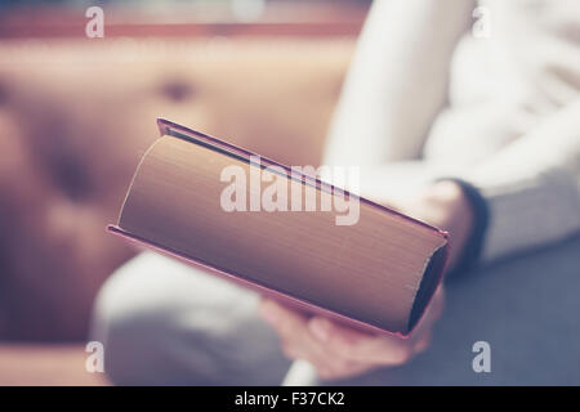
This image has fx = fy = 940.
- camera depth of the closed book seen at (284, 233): 39cm
